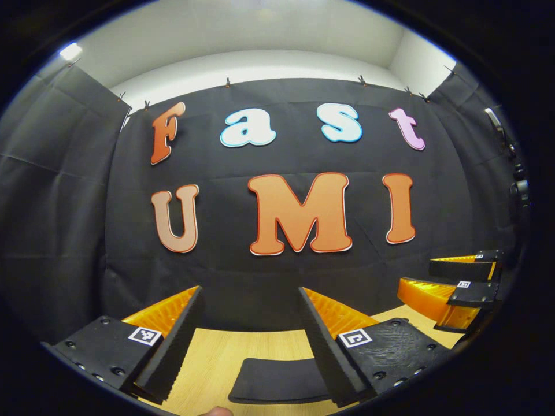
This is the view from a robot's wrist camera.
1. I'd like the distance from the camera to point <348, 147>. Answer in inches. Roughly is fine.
21 inches
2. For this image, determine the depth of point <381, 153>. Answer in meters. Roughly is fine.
0.50 meters
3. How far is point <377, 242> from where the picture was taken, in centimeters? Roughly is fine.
50 centimeters
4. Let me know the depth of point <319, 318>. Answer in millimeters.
93 millimeters
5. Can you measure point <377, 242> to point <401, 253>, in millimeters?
103 millimeters
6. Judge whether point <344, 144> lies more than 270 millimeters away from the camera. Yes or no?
Yes
